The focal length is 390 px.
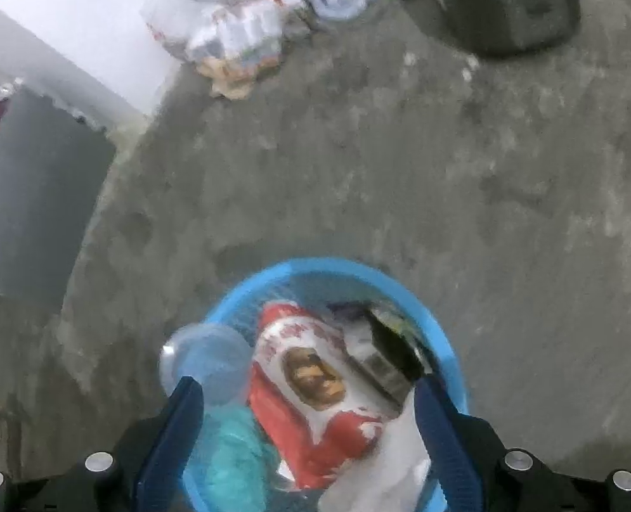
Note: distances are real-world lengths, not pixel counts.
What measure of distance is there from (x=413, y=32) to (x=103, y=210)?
92.6cm

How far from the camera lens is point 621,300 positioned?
345mm

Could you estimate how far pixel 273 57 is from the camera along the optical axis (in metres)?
0.788

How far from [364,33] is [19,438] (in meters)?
1.483

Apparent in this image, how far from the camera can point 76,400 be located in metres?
0.769

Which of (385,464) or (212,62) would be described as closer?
(385,464)

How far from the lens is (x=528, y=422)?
1.160 feet

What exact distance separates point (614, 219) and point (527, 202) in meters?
0.122

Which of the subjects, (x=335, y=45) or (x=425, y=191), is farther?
(x=335, y=45)

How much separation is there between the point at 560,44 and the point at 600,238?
0.350 m

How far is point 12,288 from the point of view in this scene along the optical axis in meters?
0.790

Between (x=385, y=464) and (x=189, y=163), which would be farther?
(x=189, y=163)

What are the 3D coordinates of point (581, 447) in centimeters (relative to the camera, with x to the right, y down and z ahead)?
(29.1, 19.9, 31.1)

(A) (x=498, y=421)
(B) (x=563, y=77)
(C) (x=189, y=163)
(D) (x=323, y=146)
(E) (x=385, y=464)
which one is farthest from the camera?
(C) (x=189, y=163)

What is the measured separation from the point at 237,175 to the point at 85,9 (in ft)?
2.422

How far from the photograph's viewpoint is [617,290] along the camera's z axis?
1.151 feet

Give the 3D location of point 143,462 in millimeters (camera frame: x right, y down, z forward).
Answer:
(-37, 43, 68)

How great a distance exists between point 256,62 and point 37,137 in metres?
0.635

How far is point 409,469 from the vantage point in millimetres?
195

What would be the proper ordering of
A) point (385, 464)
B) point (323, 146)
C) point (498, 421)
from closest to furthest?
point (385, 464) → point (498, 421) → point (323, 146)

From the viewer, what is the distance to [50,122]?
86.9 cm

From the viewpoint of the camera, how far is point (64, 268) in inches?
36.49

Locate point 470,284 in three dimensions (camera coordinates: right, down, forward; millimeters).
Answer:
(189, 33, 449)
